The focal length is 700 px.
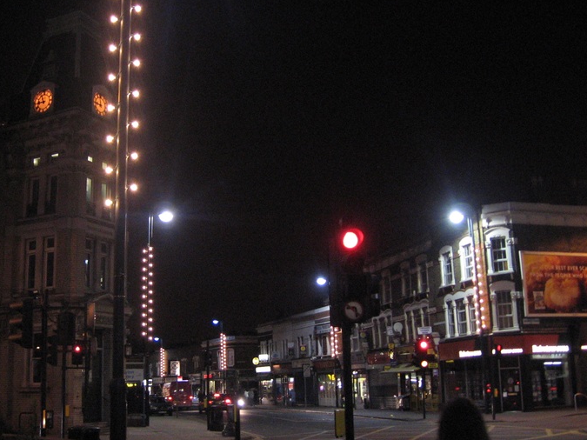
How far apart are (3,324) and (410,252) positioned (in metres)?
27.1

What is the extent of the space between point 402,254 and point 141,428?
23.4 metres

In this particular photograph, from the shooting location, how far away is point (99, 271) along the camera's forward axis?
3077 centimetres

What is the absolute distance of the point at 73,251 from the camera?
29.4m

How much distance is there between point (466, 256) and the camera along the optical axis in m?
40.4

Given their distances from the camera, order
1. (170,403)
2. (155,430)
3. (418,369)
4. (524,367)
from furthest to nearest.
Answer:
(170,403), (418,369), (524,367), (155,430)

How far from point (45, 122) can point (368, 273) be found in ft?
78.8

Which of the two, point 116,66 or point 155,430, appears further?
point 155,430

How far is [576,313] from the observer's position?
123 feet

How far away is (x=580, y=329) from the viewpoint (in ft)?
123

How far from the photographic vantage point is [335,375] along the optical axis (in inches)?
2336

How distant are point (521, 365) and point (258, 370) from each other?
46539mm

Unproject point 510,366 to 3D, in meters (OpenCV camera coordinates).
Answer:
(11.21, 7.59, 36.39)

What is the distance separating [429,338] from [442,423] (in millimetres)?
28803

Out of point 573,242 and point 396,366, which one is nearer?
point 573,242

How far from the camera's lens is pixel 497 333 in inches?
1454

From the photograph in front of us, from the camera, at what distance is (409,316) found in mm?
47841

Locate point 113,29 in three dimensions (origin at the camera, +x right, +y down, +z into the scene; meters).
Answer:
(-3.37, -3.57, 13.18)

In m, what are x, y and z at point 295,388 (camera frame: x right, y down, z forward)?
(0.17, 16.78, 69.86)

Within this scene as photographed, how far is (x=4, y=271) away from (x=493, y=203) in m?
24.9

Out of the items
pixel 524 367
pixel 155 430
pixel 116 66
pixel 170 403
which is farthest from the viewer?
pixel 170 403

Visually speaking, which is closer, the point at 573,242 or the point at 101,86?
the point at 101,86

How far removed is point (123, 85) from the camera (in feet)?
41.2
